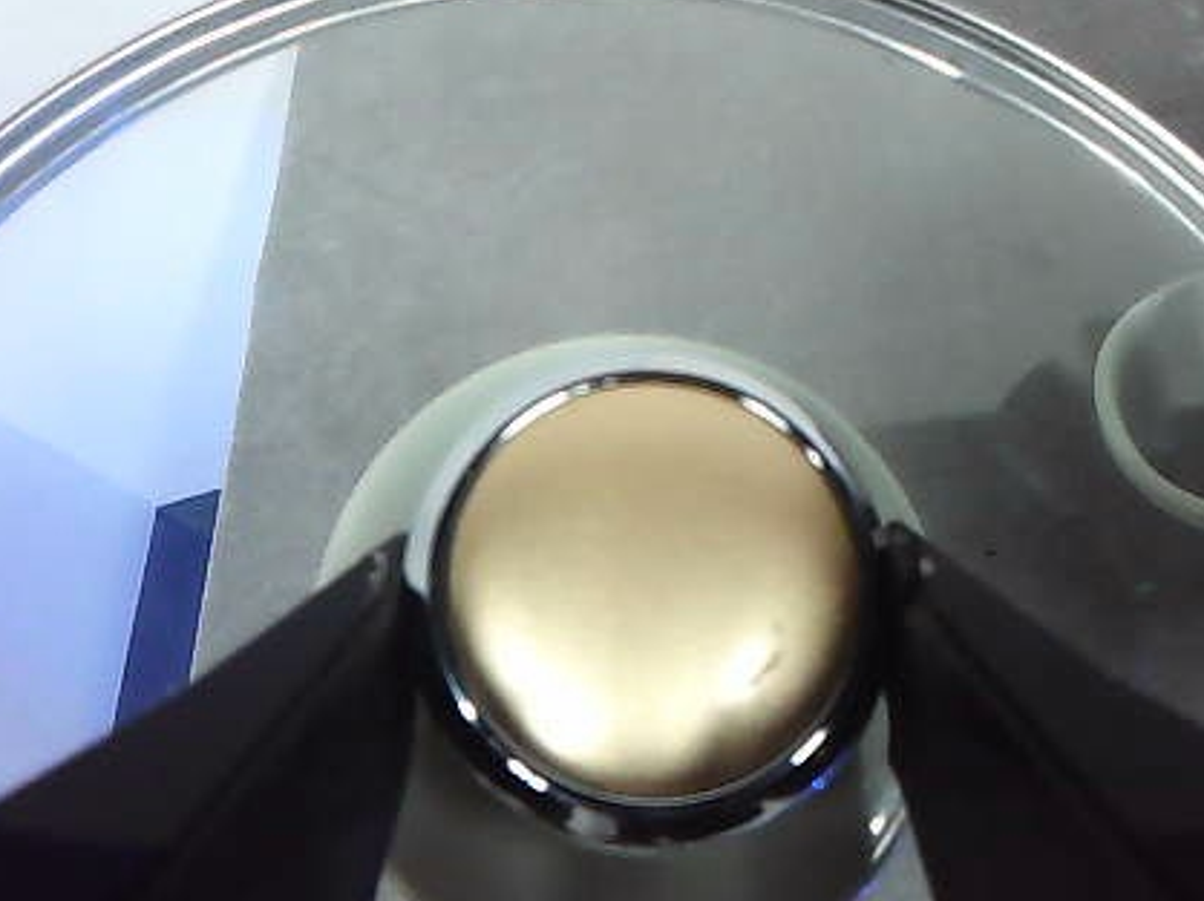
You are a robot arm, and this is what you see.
Q1. A rangefinder aimed at the lid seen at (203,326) accidentally measured the gold-capped knob instead. Is the resulting reading for the lid too high or too low?
a) too high
b) too low
A1. b) too low

Q2. With the camera turning rightward, would whatever is at the centre of the current view leave the shot later or earlier than the lid?
a) later
b) earlier
A2. a) later

Q3. Does a push to the right in the image carry the lid away from or toward the gold-capped knob?
a) toward
b) away from
A3. a) toward

Q4. Which of the lid or the gold-capped knob could the wrist camera touch with a longer straight move?
a) the gold-capped knob
b) the lid
A4. b) the lid

